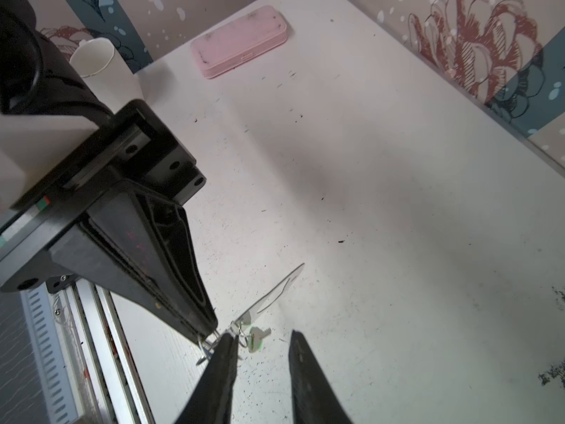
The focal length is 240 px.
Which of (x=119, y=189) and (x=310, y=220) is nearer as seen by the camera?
(x=119, y=189)

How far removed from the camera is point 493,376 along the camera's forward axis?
1.107ft

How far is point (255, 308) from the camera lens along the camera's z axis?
366 mm

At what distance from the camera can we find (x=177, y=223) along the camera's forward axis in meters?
0.147

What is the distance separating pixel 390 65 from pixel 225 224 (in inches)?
17.29

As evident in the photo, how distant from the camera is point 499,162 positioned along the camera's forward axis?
0.426 metres

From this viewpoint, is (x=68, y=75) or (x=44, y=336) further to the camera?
(x=44, y=336)

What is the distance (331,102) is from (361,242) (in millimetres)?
260

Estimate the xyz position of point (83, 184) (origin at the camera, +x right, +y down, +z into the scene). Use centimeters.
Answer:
(-8.9, -1.1, 9.8)

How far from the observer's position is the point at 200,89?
1.626 ft

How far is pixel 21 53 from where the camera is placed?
0.103 metres

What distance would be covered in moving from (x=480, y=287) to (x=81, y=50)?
74.5cm

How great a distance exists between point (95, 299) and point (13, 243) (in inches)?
14.27

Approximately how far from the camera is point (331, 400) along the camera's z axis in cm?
6.6

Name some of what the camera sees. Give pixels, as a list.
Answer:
- green tag (256, 339)

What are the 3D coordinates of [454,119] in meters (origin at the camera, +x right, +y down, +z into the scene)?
(0.305, -0.155, 0.454)

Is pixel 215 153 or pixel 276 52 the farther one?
pixel 276 52

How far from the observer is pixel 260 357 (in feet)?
1.135
